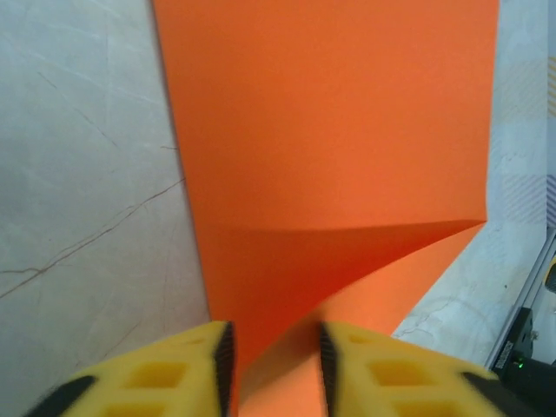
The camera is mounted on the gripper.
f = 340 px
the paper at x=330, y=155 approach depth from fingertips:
3.4 cm.
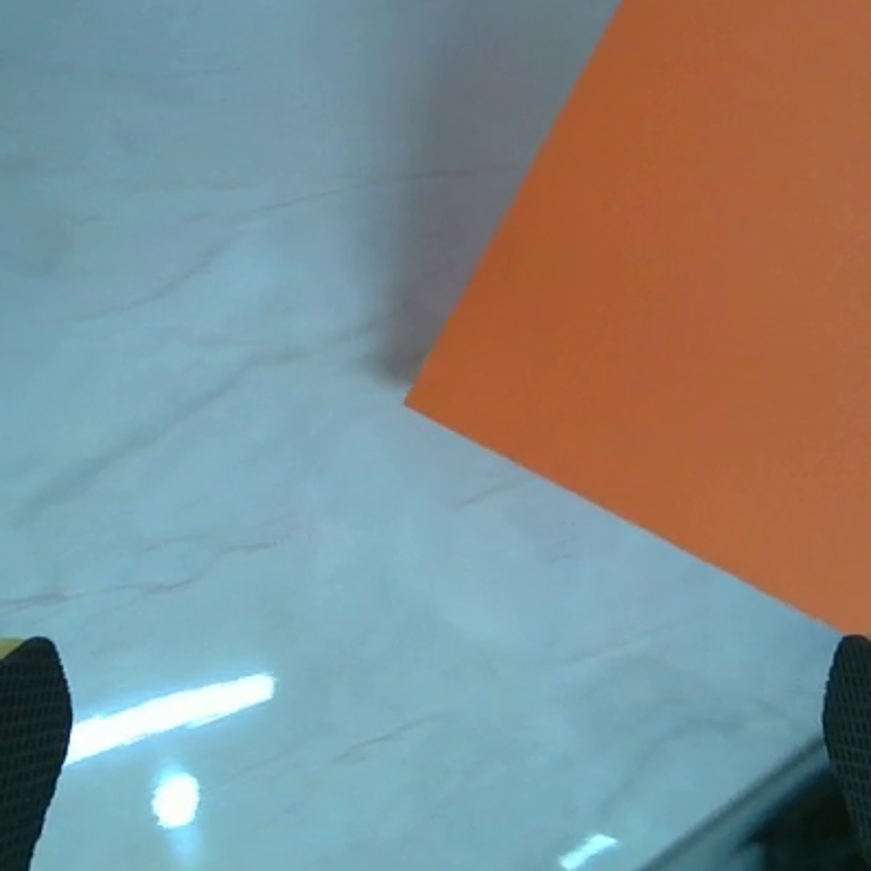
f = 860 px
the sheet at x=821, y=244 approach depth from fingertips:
11.4 cm.
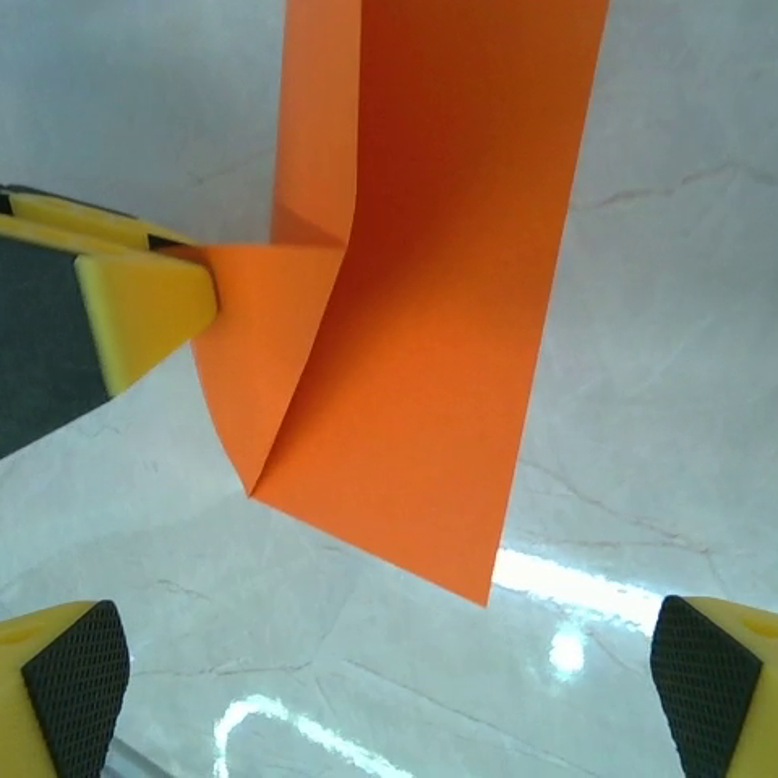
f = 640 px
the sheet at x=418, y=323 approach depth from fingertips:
10.5 cm.
